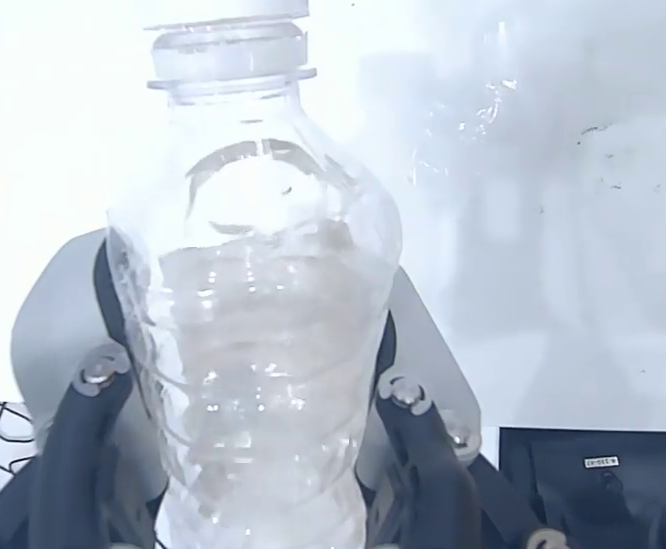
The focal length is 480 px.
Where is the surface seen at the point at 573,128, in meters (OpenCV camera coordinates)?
(0.101, -0.062, 0.216)

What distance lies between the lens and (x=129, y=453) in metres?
0.08

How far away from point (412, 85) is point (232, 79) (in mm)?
148

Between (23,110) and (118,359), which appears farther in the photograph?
(23,110)

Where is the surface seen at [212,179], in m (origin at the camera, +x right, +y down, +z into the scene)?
(-0.022, -0.017, 0.084)

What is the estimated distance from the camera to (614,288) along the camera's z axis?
0.24 meters

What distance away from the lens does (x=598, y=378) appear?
9.91 inches

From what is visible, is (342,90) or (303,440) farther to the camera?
(342,90)

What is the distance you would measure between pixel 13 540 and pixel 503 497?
3.20 inches

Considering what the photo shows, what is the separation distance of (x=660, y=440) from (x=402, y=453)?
740 millimetres

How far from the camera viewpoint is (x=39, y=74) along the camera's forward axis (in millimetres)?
227

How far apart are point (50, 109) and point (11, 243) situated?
0.09 m

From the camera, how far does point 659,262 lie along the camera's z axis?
23.1 cm

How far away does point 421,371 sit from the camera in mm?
105

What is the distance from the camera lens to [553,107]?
21.4 centimetres

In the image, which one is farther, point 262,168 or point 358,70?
point 358,70

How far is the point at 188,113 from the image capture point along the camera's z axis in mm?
89
